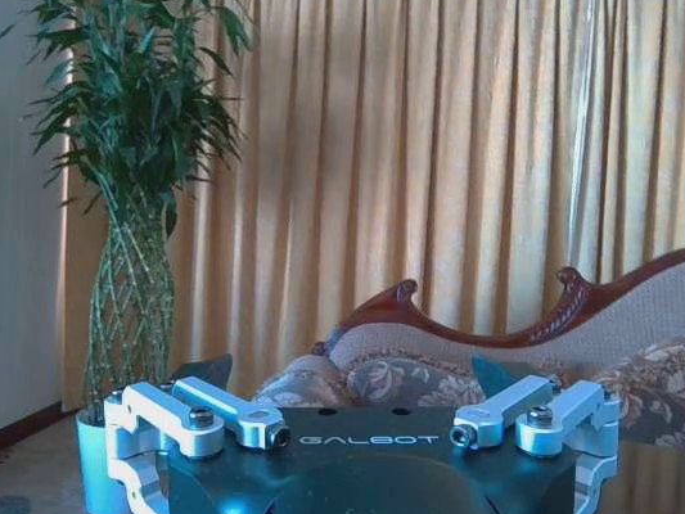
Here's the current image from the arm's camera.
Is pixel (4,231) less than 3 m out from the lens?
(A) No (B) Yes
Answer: (B) Yes
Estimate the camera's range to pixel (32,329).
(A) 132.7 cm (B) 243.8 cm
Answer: (B) 243.8 cm
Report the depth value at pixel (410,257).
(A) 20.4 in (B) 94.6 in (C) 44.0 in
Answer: (B) 94.6 in
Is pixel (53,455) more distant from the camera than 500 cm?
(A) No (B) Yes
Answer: (A) No
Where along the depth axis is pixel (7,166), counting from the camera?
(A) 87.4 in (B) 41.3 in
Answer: (A) 87.4 in
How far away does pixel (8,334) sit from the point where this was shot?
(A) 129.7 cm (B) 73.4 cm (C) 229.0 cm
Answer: (C) 229.0 cm
